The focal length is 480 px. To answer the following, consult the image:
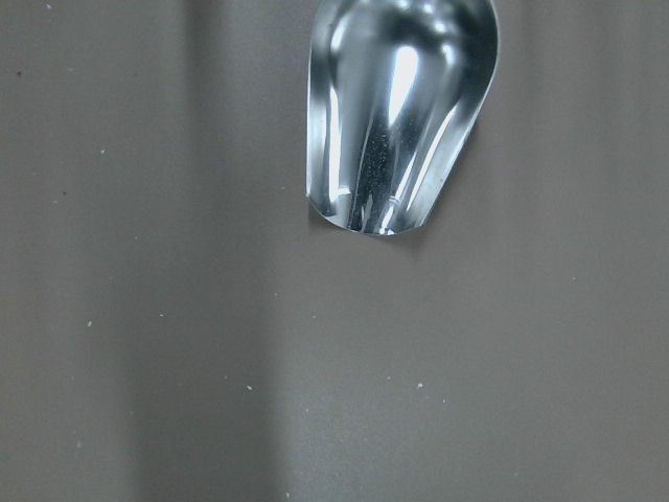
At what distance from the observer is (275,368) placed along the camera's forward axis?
288 millimetres

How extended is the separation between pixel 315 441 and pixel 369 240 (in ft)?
0.410

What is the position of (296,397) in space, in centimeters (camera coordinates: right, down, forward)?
(-2.4, 8.9, 28.8)

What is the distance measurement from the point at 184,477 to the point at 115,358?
8.2cm

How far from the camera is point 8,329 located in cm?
28.7

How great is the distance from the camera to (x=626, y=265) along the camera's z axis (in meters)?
0.286

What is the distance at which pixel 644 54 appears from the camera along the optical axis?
283mm

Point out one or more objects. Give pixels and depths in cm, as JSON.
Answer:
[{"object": "metal scoop", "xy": [398, 114], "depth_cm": 26.1}]

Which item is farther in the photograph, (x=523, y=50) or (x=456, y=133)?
(x=523, y=50)

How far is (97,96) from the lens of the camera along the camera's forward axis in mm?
284

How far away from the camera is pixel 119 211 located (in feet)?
0.937

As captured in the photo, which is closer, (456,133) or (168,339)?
(456,133)

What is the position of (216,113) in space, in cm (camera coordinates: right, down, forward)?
(-7.0, -8.0, 28.4)

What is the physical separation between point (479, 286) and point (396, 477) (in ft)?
0.409

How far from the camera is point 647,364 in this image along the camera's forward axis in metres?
0.288

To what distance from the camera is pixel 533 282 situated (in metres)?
0.286

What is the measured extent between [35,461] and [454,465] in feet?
0.825
